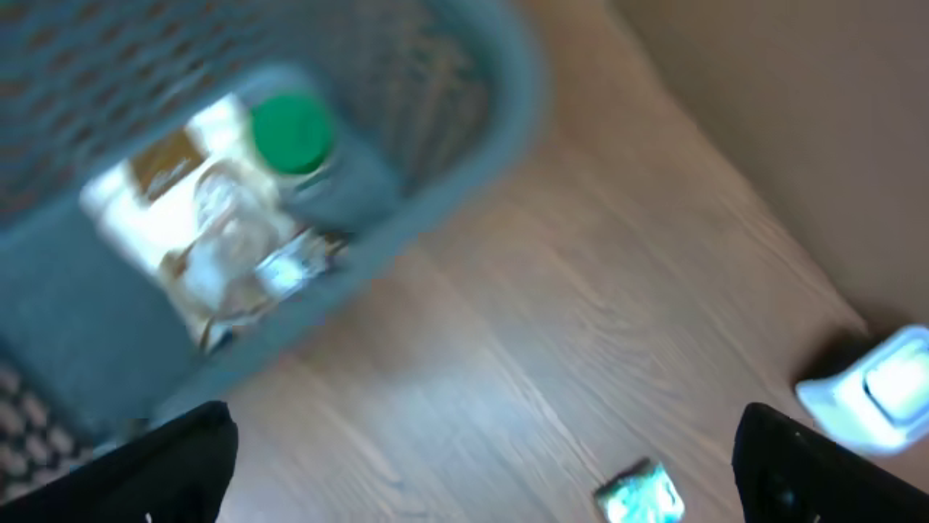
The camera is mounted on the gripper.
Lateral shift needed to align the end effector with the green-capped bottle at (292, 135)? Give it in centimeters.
Probably 14.2 cm left.
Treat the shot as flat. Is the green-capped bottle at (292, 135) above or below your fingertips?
The green-capped bottle at (292, 135) appears above the fingertips in the shot.
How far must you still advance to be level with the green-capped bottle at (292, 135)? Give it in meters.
0.318 m ahead.
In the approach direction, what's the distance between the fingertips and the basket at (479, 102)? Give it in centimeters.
21.5 cm.
